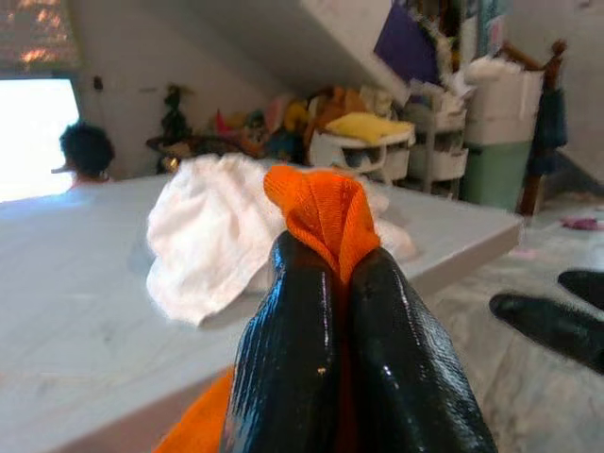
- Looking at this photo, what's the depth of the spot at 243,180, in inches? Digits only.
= 17.0
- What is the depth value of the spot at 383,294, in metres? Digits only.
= 0.068
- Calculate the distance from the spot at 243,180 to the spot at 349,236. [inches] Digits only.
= 14.3
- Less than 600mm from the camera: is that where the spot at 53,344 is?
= yes
